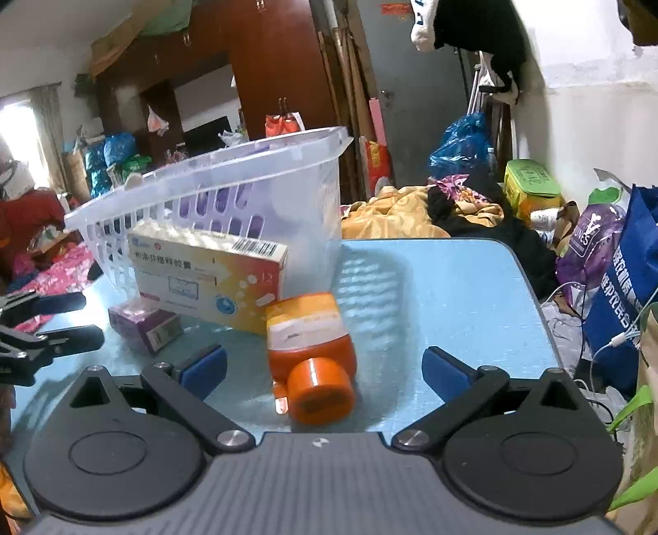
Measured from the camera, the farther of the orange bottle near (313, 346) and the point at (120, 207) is the point at (120, 207).
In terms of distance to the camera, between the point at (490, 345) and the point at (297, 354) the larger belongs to the point at (490, 345).
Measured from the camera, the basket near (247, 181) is 18.1 cm away.
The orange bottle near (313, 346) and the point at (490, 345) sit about 11.8 cm from each other.
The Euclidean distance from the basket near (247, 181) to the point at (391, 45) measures 256.6 cm.
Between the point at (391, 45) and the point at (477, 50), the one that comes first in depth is the point at (477, 50).
